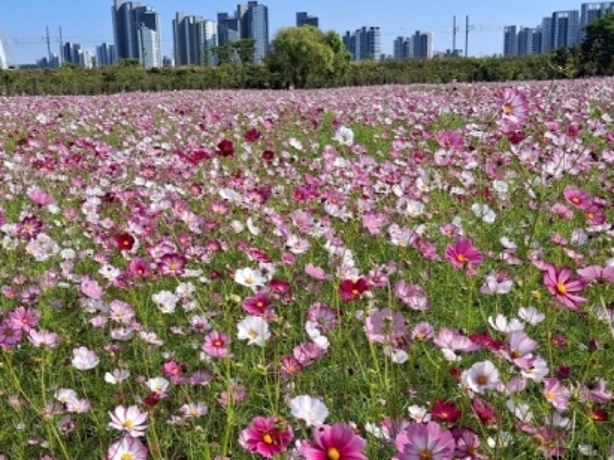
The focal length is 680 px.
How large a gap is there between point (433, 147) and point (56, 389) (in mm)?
3757

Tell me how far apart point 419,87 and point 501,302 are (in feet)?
51.5

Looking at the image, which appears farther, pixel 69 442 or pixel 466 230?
pixel 466 230

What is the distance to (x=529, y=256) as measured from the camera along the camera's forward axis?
2338mm

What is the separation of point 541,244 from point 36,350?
2143 mm

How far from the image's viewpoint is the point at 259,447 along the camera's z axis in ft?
3.63

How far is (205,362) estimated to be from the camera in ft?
6.39

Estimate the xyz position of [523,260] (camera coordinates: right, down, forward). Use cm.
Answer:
(83, 12, 267)

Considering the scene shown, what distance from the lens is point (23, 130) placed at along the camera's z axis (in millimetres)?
7023

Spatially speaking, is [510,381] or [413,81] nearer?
[510,381]

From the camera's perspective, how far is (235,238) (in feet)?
10.3

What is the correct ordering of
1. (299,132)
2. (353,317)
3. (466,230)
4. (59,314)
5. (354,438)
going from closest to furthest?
(354,438), (353,317), (59,314), (466,230), (299,132)

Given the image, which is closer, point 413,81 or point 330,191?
point 330,191

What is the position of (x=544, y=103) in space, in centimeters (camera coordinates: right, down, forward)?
(213, -112, 638)

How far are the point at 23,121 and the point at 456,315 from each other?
7.60 meters

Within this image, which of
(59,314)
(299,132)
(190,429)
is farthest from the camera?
(299,132)

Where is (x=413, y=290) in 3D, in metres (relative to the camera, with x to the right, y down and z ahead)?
(0.33, 0.19, 2.12)

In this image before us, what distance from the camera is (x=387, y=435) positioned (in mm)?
1247

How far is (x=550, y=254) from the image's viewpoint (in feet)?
8.56

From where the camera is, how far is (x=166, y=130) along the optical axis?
22.4 ft

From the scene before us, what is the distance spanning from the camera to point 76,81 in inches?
935

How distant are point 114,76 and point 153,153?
22187 mm

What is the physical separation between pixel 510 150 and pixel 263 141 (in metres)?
2.09
